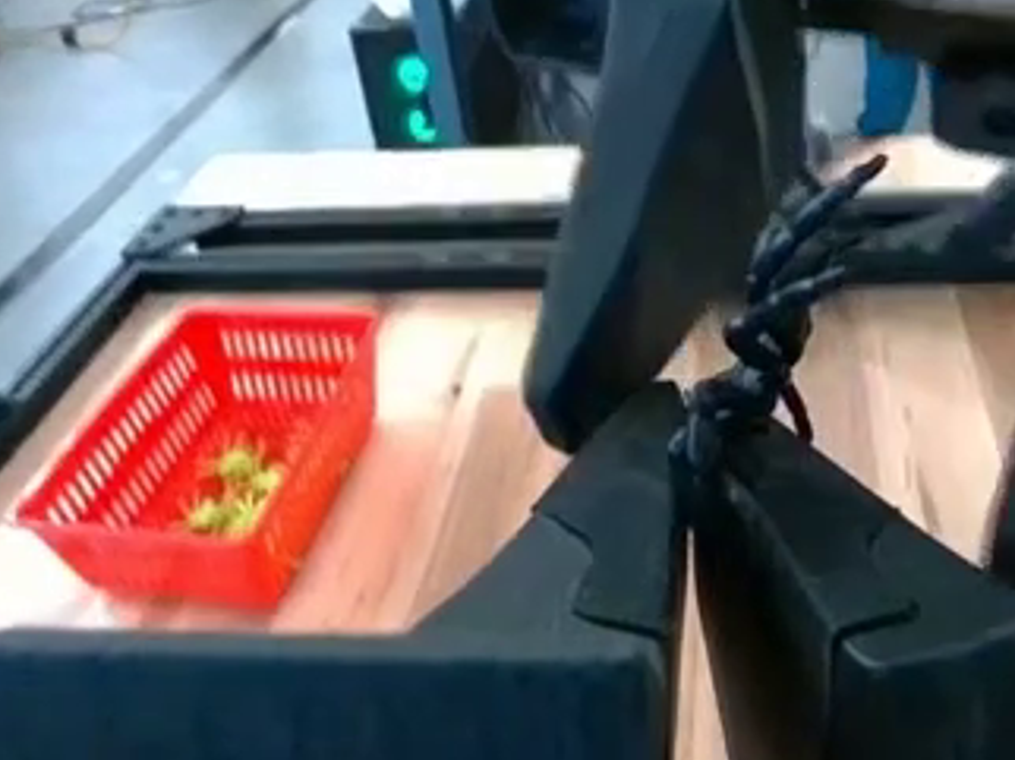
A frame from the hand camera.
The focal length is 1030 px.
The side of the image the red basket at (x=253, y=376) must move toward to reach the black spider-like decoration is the right.
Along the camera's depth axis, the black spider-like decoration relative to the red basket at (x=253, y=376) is closer.
